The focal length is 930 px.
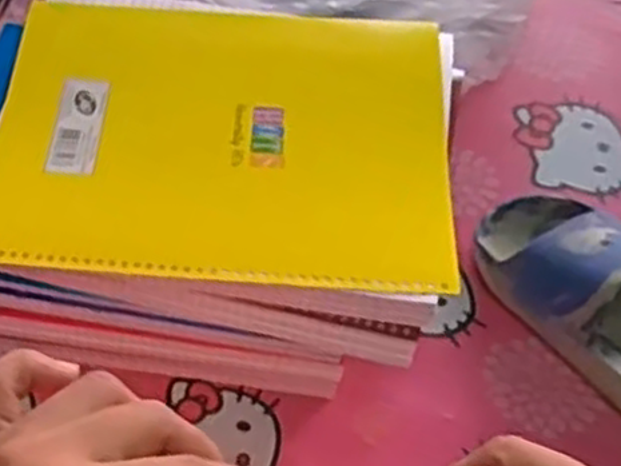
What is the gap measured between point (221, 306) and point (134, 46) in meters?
0.179

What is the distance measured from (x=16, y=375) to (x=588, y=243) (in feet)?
1.223

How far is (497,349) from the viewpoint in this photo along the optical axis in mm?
566

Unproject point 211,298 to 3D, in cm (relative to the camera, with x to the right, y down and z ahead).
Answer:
(-5.2, 3.4, 47.8)

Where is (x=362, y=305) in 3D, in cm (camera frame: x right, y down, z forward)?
(2.5, 3.7, 47.3)

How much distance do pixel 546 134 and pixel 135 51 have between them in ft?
0.964

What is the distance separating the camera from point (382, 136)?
53.0cm

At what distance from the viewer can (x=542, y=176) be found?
653 mm

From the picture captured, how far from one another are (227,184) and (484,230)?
7.07 inches

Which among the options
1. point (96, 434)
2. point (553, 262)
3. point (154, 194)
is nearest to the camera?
point (96, 434)

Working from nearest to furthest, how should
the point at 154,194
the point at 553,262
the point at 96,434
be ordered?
1. the point at 96,434
2. the point at 154,194
3. the point at 553,262

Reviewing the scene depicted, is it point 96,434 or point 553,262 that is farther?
point 553,262

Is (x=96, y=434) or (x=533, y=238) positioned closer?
(x=96, y=434)

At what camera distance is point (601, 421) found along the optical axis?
54.7 cm

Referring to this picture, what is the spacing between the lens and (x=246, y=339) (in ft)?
1.647

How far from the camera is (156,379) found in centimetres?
51.9

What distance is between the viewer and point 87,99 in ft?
1.726

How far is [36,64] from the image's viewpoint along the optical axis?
53.8 centimetres

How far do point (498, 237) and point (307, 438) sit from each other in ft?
0.586

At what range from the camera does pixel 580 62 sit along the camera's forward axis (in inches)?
28.32

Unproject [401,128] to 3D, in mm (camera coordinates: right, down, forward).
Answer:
(49, -57, 533)

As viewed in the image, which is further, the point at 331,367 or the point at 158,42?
the point at 158,42
